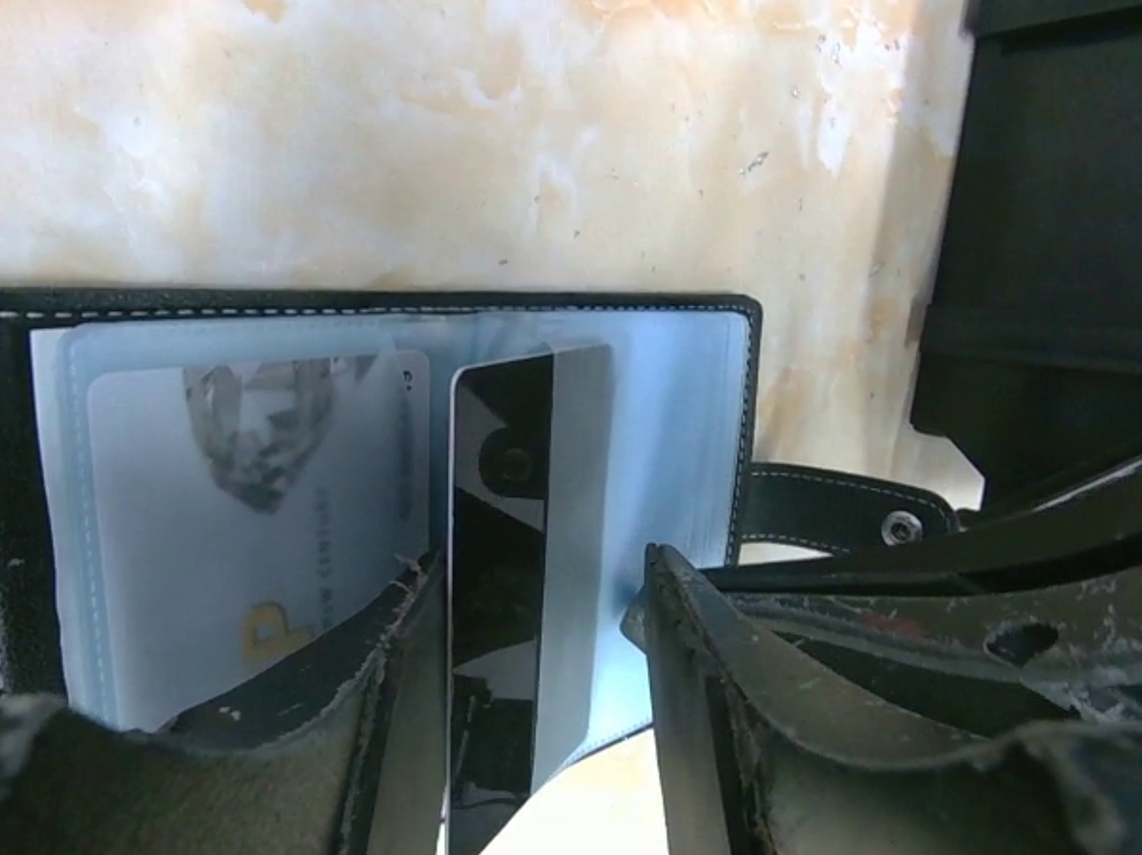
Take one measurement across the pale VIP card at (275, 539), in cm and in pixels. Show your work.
Actual size ~ 5.3 cm
Opposite edges: (99, 552), (429, 529)
Apparent size = sqrt((429 - 99)**2 + (552 - 529)**2) = 331 px
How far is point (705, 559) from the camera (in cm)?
18.9
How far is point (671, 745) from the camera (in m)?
0.117
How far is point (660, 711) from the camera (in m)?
0.130
